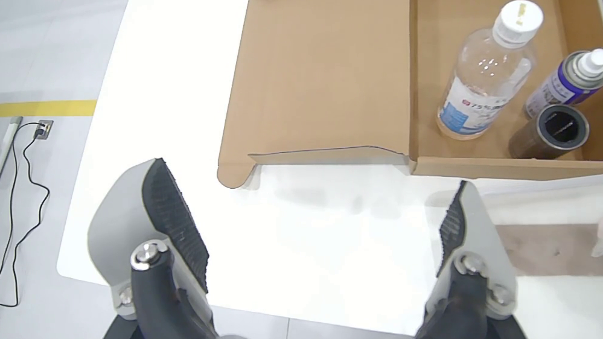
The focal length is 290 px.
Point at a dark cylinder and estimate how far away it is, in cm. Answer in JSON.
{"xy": [553, 130], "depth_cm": 29.8}
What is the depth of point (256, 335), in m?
1.06
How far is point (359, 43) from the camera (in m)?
0.38
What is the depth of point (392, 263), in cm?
35.4
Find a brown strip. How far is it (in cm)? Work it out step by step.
Pixel: (586, 249)
Edge pixels: (590, 275), (591, 223)
Span in the image = √((591 - 590)² + (275 - 223)²) = 52 px
Physical span ≈ 5.9 cm
Depth = focal length × physical span / span in the image = 290 × 5.9 / 52 = 32.9 cm
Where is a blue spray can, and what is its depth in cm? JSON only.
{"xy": [568, 82], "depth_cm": 27.7}
